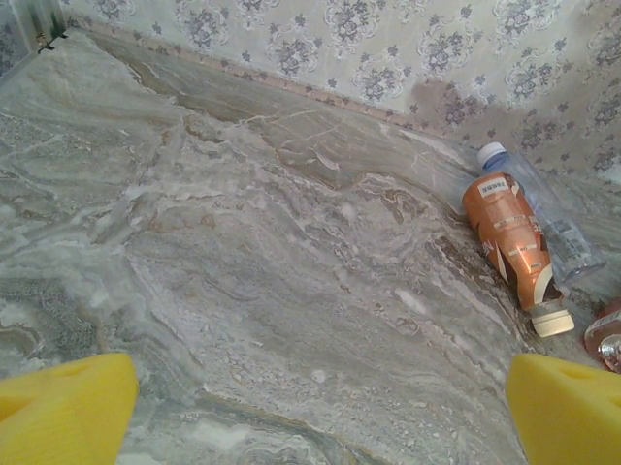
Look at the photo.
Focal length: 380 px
- Taking image rows numbered from the top, is the row of the orange bottle at pixel (503, 220) minus the row of the white cap at pixel (492, 149) negative or positive?
A. positive B. negative
- A.
- If you pull the orange bottle at pixel (503, 220) toward the centre of the photo, on which side of it are you, right or left?
A. left B. right
- A.
- Suppose the picture is drawn on a screen starting at its top row. Which shows up first, the white cap at pixel (492, 149) or the orange bottle at pixel (503, 220)?
A. the white cap B. the orange bottle
- A.
